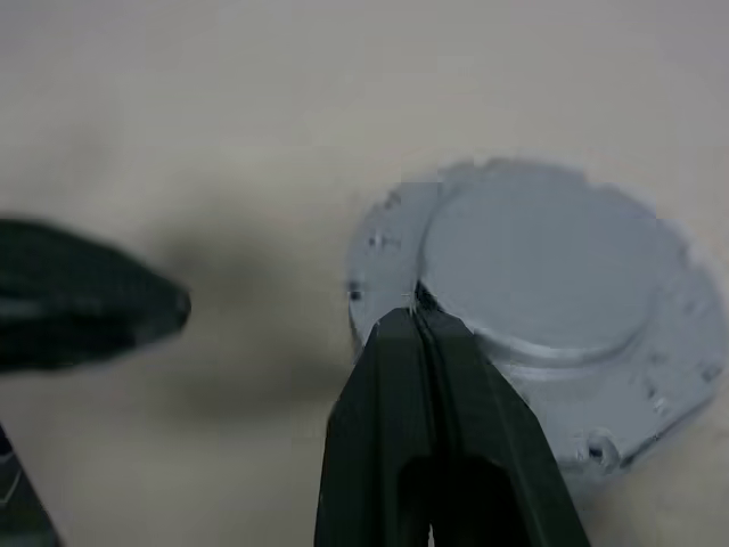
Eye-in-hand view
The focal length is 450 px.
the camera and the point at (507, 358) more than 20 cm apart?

no

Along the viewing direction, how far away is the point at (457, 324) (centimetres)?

8.5 cm

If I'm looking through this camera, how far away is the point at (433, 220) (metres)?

0.114 m

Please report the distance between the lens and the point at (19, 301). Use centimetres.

8.6 cm

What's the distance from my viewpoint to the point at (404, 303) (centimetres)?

10.3 cm

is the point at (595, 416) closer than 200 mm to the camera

yes

